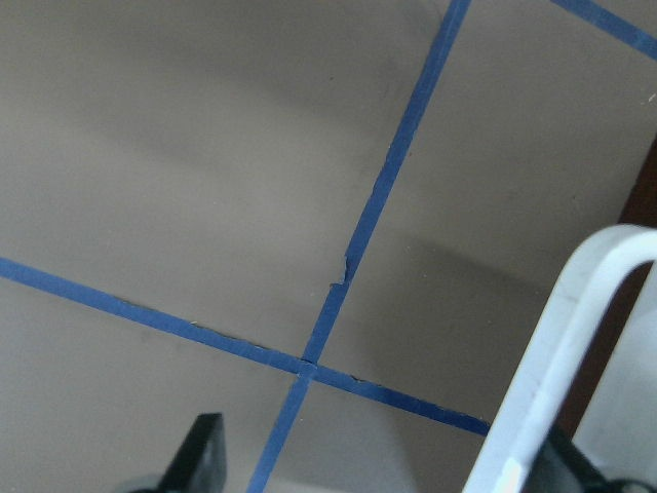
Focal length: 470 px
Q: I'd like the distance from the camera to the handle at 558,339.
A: approximately 14.2 cm
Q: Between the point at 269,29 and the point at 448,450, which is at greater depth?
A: the point at 448,450
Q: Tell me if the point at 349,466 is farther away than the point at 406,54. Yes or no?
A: yes
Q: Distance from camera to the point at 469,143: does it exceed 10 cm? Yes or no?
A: yes
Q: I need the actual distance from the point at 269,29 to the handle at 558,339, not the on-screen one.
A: approximately 19.6 cm
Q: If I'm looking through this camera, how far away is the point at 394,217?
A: approximately 26.7 cm
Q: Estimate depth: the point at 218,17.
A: approximately 23.6 cm
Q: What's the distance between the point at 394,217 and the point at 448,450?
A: approximately 15.5 cm
